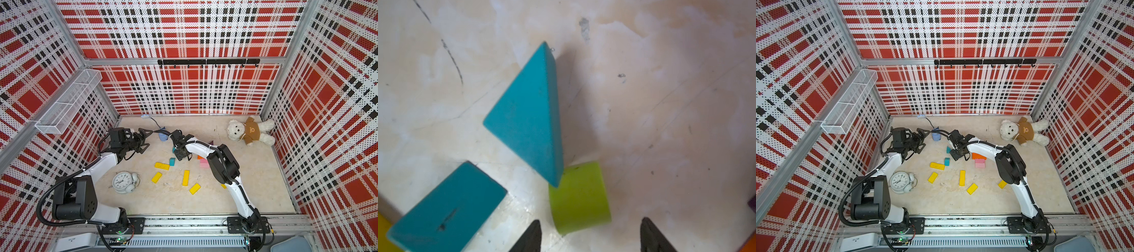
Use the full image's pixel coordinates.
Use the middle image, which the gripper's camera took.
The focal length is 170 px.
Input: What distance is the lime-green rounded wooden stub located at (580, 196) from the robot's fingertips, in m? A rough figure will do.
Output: About 0.02 metres straight-line.
